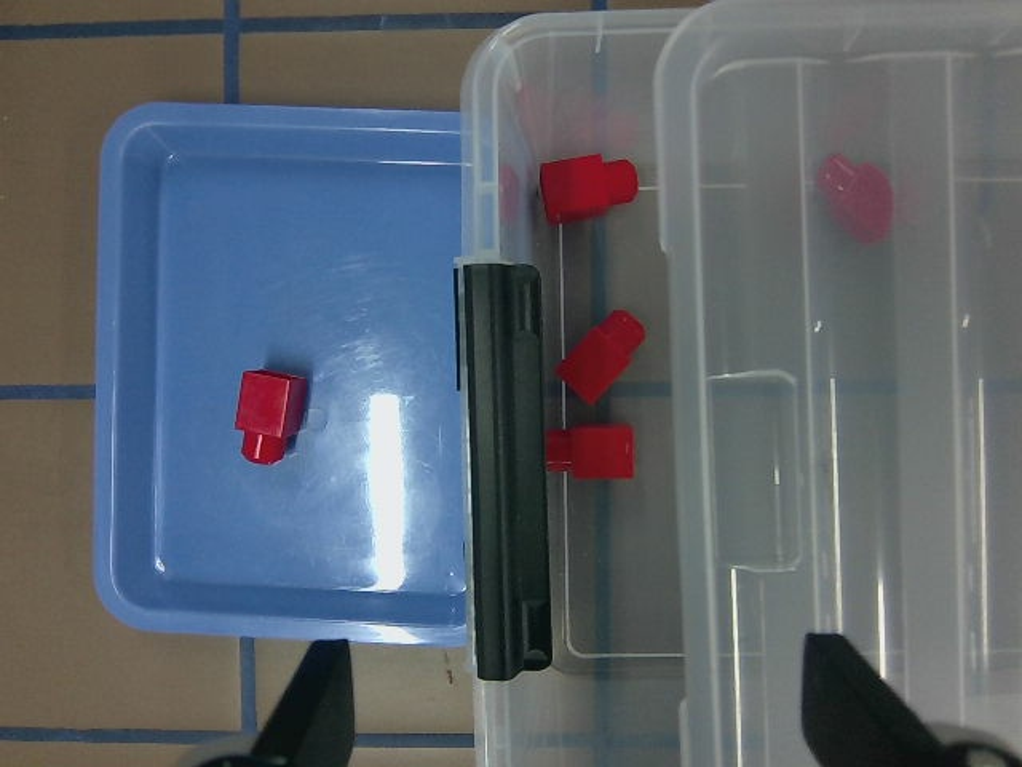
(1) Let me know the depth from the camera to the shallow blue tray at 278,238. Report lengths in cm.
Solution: 48.6cm
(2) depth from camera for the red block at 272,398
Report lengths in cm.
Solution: 46.0cm
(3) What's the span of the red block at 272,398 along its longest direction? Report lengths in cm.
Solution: 5.9cm
